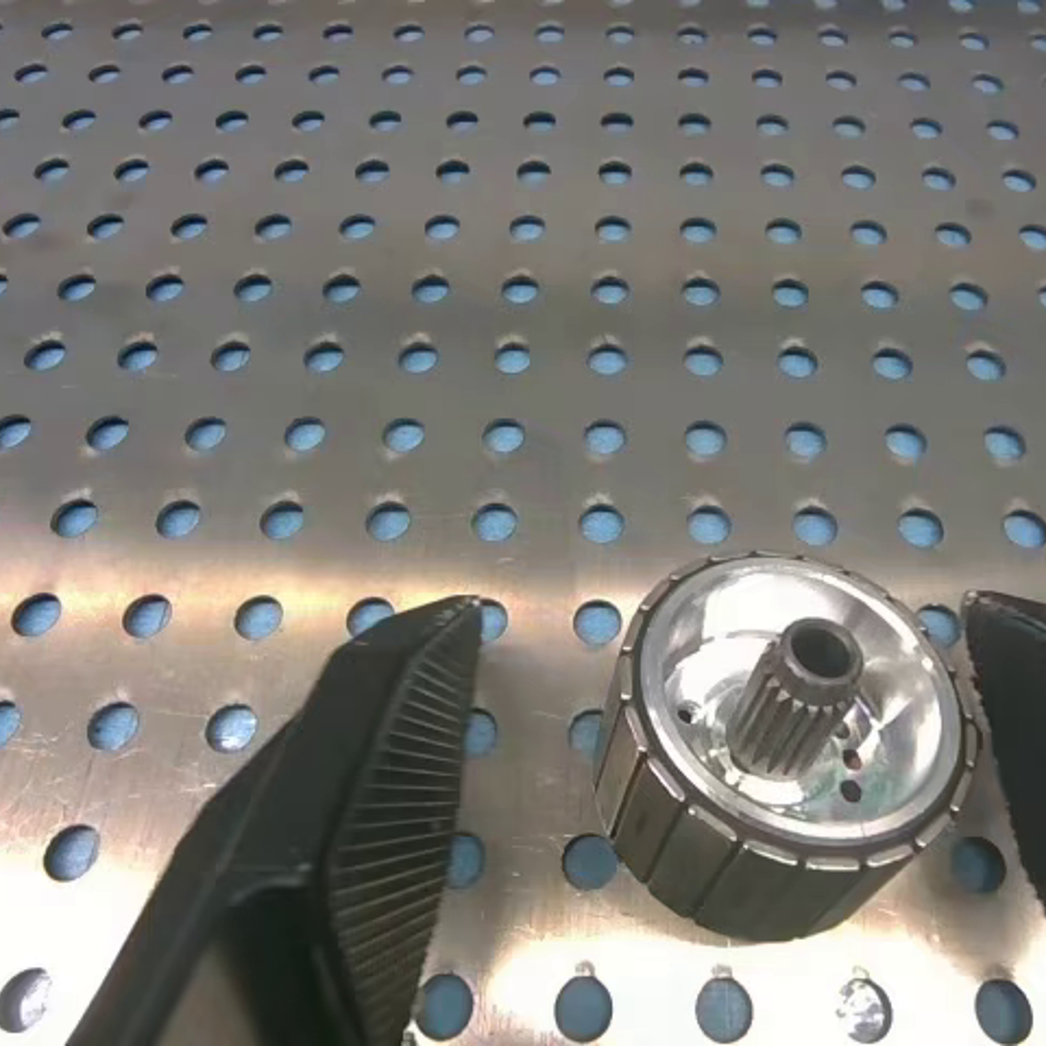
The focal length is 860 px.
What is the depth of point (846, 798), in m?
0.085
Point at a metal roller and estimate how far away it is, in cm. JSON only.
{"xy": [792, 739], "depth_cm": 8.5}
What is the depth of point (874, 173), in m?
0.177
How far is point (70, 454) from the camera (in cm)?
13.5
